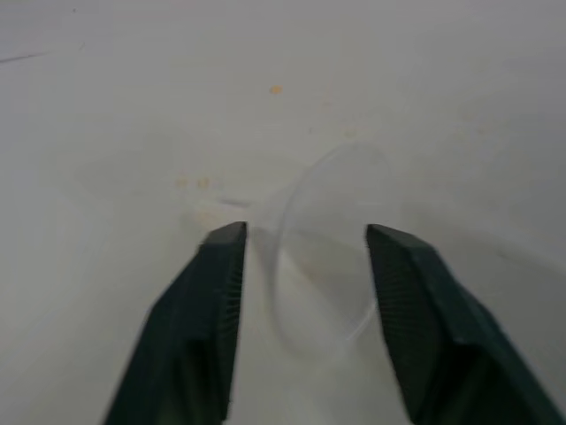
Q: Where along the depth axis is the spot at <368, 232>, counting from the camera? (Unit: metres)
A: approximately 0.100 metres
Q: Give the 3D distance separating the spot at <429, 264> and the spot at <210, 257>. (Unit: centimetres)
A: approximately 4.5 centimetres
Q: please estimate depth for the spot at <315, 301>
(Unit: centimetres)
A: approximately 10.5 centimetres
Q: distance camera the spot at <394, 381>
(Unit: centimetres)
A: approximately 8.0 centimetres
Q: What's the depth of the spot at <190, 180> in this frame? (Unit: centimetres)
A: approximately 15.4 centimetres
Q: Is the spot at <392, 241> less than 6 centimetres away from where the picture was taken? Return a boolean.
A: false
